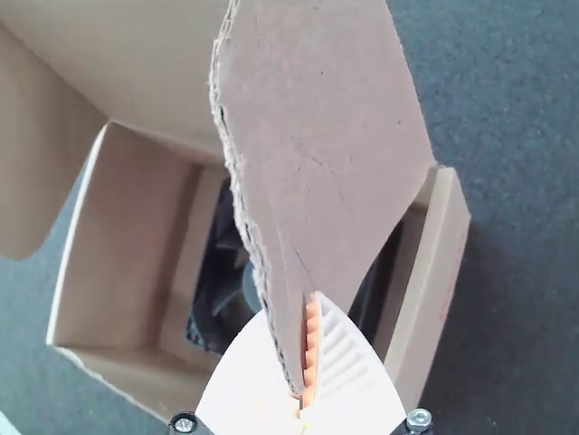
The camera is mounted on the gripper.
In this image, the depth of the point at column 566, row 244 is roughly 0.214 meters.
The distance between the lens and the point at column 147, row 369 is 0.251 meters.
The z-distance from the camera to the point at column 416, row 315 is 0.157 meters.
